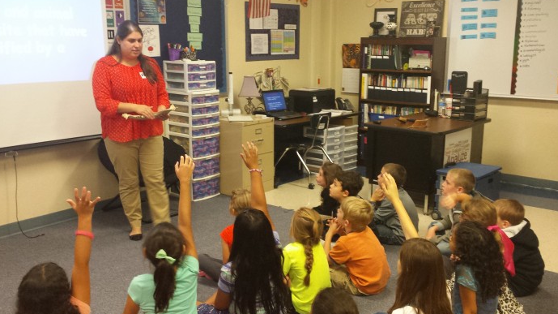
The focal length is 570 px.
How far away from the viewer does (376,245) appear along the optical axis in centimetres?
322

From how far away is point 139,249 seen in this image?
4.07 m

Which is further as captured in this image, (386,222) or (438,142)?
(438,142)

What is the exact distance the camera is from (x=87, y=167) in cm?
479

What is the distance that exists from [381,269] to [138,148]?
80.6 inches

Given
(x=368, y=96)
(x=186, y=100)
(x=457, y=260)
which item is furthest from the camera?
(x=368, y=96)

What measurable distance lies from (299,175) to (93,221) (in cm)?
240

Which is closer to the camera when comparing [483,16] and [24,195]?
[24,195]

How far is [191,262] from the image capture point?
2252 millimetres

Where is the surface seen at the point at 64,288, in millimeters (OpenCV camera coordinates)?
(-676, 413, 1796)

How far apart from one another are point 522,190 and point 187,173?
4.29m

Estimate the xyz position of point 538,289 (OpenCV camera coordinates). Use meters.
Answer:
(1.58, 0.80, 3.48)

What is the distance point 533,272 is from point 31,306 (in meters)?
2.72

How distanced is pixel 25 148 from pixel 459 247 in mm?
3282

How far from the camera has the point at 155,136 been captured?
429 centimetres

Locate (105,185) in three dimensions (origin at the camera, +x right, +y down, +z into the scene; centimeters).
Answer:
(-151, 25, 497)

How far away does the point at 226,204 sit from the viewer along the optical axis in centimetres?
518

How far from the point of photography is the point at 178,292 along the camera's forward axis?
7.16 ft

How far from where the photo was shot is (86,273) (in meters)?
2.11

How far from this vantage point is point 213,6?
561 cm

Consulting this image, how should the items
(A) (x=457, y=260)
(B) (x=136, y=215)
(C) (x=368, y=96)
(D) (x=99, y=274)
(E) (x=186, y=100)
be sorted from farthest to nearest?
(C) (x=368, y=96)
(E) (x=186, y=100)
(B) (x=136, y=215)
(D) (x=99, y=274)
(A) (x=457, y=260)

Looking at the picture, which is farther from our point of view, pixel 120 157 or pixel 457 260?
pixel 120 157

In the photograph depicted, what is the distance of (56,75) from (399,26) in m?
3.71
